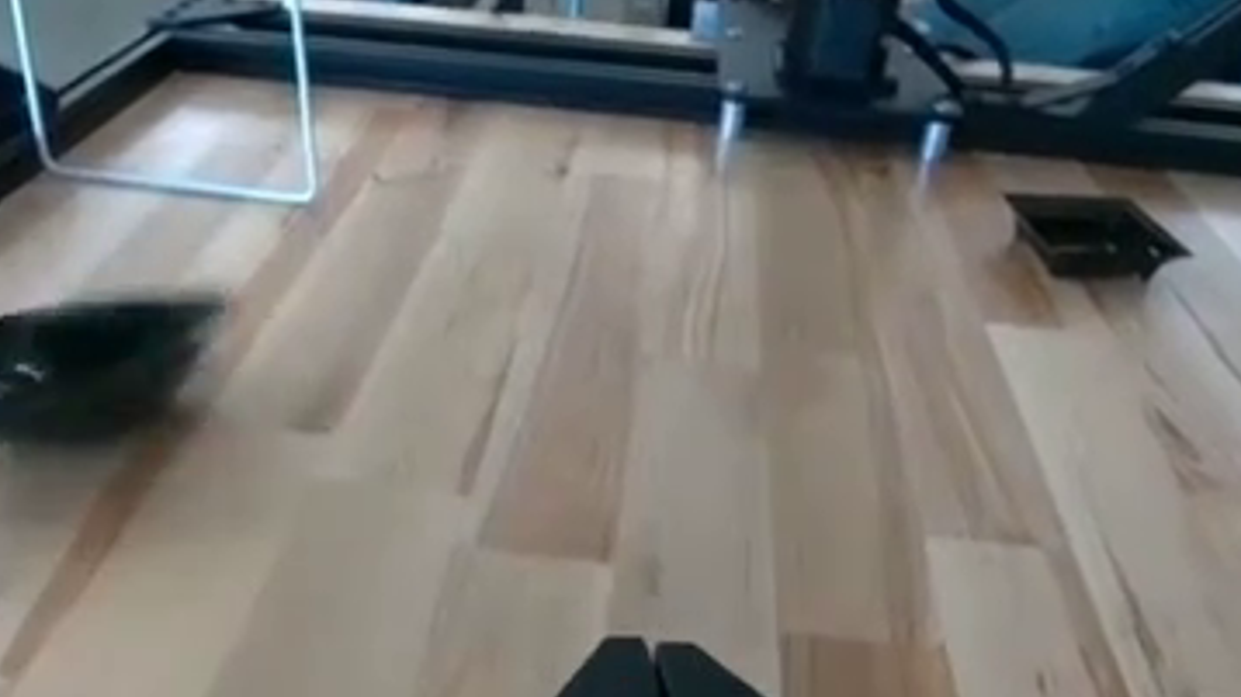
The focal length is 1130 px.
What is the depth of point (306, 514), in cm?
32.6
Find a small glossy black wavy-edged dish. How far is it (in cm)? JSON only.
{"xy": [67, 372], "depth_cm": 33.1}
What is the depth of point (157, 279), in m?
0.438
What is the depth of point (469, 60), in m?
0.621
